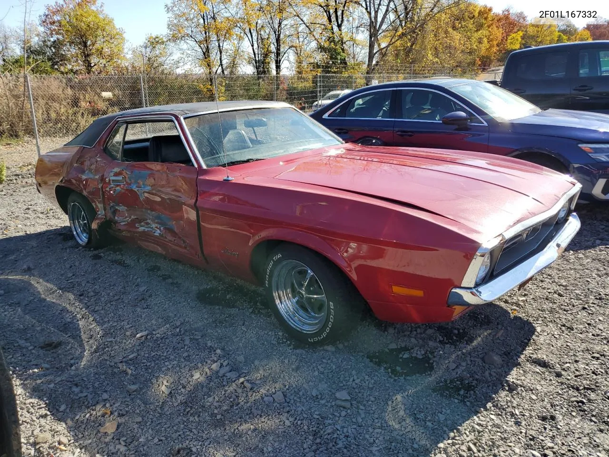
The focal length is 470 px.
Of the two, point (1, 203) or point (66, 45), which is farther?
point (66, 45)

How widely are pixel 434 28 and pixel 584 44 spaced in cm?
2252

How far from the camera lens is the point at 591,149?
470 cm

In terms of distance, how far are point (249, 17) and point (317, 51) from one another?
14.9ft

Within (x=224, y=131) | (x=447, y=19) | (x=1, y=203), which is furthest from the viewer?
(x=447, y=19)

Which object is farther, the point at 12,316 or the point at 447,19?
the point at 447,19

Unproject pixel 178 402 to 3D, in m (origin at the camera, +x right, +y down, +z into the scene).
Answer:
(-0.69, 0.95, 2.56)

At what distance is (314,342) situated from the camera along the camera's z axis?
290cm

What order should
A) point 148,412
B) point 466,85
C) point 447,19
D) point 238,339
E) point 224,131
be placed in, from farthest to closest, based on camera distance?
point 447,19, point 466,85, point 224,131, point 238,339, point 148,412

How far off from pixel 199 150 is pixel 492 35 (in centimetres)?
5056

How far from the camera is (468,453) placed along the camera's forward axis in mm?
2109

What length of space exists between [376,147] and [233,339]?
2.14 m

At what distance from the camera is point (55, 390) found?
2695 millimetres

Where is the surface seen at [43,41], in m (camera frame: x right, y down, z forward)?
(-12.41, -8.90, 22.16)

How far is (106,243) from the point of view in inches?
189

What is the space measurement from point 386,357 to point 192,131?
7.17 ft

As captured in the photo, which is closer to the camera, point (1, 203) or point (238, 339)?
point (238, 339)

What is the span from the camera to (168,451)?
2221 millimetres

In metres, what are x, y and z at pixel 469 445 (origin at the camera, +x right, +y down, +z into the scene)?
(0.76, 1.00, 2.15)

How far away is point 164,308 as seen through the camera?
11.9 feet

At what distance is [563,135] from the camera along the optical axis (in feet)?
16.0

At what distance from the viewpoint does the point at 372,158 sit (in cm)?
368

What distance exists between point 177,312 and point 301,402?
1.45 m
